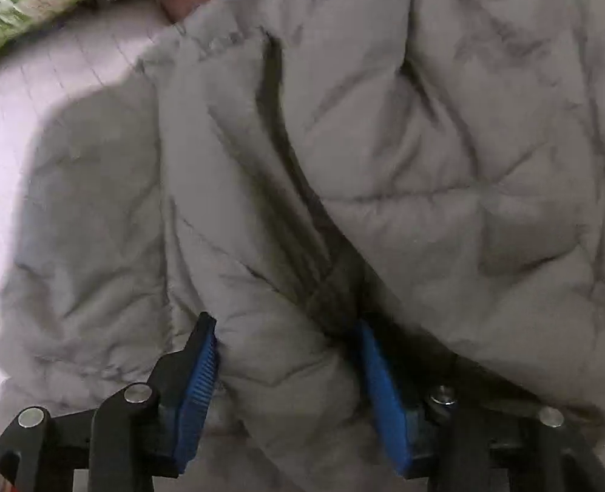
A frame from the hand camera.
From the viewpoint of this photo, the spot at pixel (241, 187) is 10.4 centimeters away.
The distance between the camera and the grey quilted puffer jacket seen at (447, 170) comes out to 9.5 centimeters.
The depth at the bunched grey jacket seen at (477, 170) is 9.6 centimeters.
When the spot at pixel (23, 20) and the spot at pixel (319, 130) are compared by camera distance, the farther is the spot at pixel (23, 20).
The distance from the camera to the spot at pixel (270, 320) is 10.1 centimeters.
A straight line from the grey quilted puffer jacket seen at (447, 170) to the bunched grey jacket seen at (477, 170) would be 1.0 centimeters long.
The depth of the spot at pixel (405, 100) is 9.5 centimeters.
